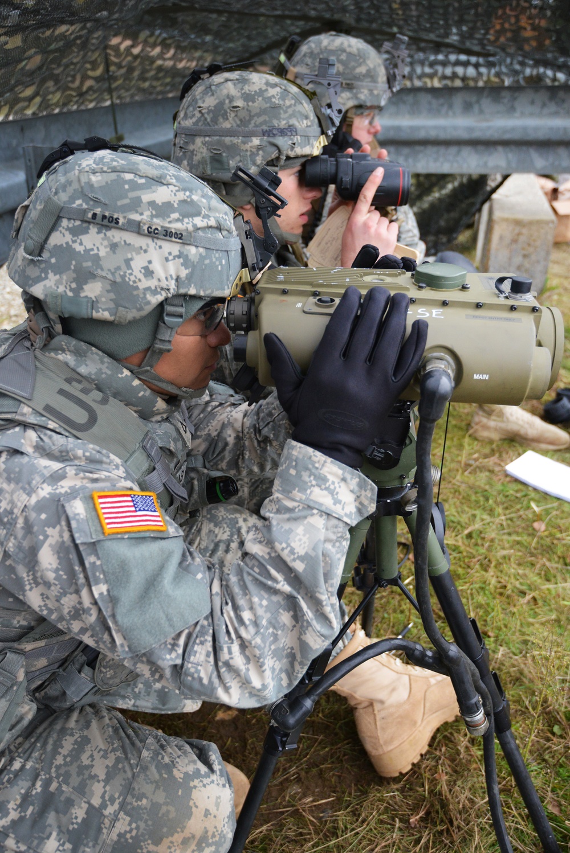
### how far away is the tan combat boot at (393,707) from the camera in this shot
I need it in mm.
1362 millimetres, roughly.

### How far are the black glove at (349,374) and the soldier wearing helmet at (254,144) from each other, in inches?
The distance is about 26.4 inches.

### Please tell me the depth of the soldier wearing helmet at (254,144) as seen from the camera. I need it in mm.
I'd estimate 1470 millimetres.

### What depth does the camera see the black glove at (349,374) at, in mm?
The black glove at (349,374) sits about 948 millimetres away.

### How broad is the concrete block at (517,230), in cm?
Probably around 31.8 centimetres.

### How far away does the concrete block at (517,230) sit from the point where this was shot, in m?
Looks like 2.842 metres.

